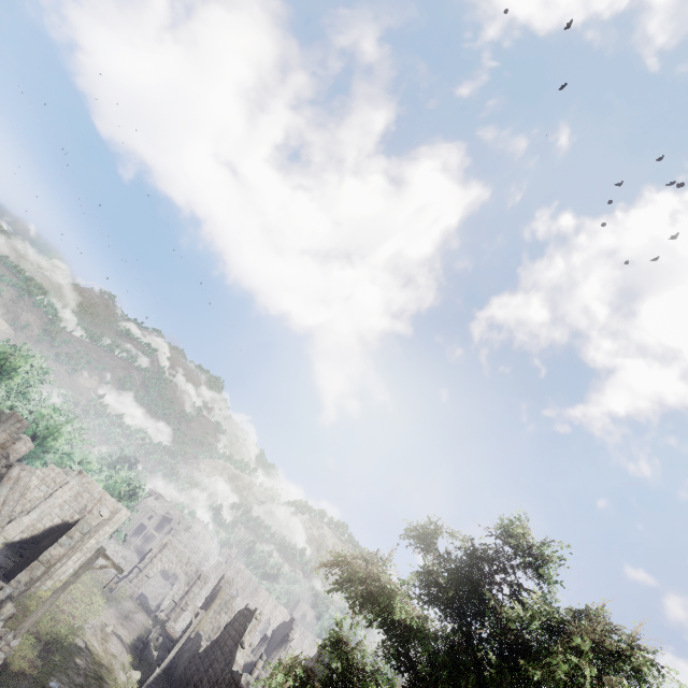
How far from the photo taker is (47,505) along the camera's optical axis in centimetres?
2789

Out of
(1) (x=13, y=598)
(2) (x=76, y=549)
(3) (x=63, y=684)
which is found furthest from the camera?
(2) (x=76, y=549)

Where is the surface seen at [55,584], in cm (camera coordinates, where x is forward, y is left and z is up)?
(2444, 2050, -1707)

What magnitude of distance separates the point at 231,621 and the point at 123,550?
54.2 meters

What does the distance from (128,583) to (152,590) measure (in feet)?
40.2

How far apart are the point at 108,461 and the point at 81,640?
60.9 metres

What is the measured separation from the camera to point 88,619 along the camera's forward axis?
23969 mm

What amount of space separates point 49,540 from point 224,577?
18.8 m

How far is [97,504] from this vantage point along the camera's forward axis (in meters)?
29.6

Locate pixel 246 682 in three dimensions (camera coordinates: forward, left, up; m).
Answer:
(17.97, 5.08, -17.66)

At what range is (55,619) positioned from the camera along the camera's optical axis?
2047cm

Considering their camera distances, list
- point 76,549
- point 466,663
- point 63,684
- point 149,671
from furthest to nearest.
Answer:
point 149,671, point 76,549, point 63,684, point 466,663

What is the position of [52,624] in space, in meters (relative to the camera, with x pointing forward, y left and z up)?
(18.41, 15.62, -14.98)

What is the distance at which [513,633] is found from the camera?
30.8ft

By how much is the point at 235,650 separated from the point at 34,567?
39.7 feet

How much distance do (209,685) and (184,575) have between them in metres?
25.1

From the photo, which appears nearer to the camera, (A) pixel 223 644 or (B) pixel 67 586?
(B) pixel 67 586

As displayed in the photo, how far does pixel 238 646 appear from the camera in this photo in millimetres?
20891

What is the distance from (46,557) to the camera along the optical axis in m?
18.2

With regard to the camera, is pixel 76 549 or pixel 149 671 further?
pixel 149 671

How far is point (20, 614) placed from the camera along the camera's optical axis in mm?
18062

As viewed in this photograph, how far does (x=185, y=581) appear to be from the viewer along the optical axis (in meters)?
40.9

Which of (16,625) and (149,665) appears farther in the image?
(149,665)
